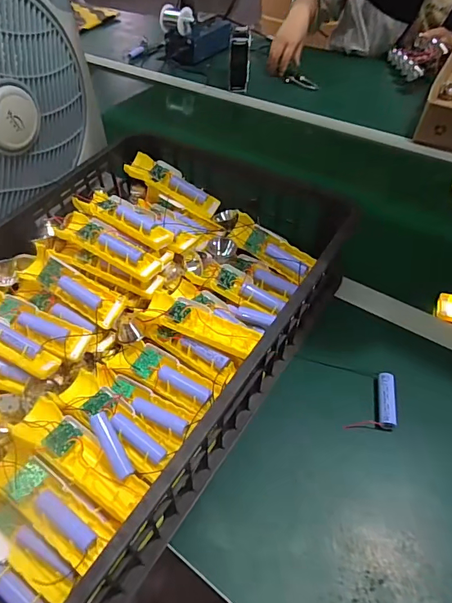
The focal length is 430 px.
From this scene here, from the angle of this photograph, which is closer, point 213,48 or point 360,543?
point 360,543

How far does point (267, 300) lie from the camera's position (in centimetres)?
58.3

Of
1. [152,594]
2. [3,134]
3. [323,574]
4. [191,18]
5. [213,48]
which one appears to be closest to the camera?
[323,574]

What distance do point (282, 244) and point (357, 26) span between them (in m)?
0.94

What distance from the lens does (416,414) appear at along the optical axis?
567 mm

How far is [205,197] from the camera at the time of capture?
2.242ft

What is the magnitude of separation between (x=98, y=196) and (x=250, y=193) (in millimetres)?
235

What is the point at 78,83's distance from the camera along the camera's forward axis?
2.139ft

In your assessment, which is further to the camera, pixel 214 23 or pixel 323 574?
pixel 214 23

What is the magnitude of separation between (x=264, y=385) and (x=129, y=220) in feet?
0.94

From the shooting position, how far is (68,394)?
1.545 ft

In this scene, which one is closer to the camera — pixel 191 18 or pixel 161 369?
pixel 161 369

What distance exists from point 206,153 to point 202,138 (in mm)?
740

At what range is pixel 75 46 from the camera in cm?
62.1

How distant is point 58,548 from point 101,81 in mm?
1366

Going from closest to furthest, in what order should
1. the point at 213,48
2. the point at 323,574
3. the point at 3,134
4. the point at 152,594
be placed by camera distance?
the point at 323,574 → the point at 3,134 → the point at 152,594 → the point at 213,48

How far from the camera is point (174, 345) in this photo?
1.736ft

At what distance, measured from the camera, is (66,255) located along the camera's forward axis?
56.3cm

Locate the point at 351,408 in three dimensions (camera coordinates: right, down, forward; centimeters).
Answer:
(14.6, 12.7, 54.1)

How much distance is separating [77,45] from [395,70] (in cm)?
88.1

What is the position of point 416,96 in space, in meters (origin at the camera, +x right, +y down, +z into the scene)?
(0.448, -0.496, 1.083)

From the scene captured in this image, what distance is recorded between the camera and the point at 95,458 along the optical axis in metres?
0.42

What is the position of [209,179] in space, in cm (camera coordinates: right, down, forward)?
(-3.2, -20.0, 69.3)
